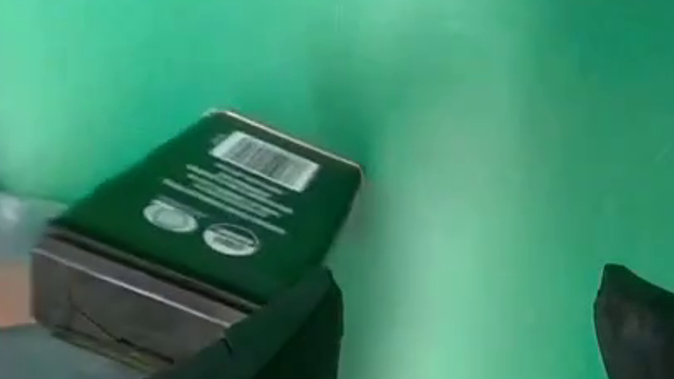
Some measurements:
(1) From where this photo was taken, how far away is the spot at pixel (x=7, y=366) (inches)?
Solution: 6.0
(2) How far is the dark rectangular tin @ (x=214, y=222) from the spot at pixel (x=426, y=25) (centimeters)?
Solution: 8.3
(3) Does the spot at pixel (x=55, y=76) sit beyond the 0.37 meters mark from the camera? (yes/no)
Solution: No
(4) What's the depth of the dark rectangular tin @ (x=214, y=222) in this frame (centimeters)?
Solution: 13.8
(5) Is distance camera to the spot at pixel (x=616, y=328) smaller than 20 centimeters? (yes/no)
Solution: Yes
